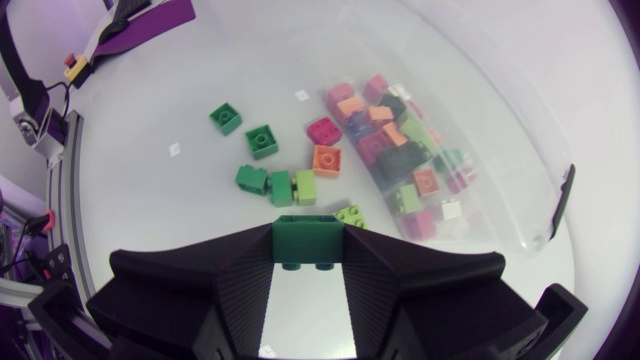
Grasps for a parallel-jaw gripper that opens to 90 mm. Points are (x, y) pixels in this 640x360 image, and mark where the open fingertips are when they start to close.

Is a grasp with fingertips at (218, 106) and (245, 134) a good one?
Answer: Yes

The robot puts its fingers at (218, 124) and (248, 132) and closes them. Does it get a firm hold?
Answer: No

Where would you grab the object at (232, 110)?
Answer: [[207, 138], [243, 106]]

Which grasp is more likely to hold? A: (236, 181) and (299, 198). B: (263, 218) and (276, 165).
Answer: B

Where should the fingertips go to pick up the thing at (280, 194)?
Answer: [[261, 210], [271, 168]]

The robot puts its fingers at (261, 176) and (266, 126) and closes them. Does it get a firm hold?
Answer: No

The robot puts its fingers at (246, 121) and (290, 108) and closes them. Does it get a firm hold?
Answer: No

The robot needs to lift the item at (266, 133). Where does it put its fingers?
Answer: [[242, 153], [281, 138]]

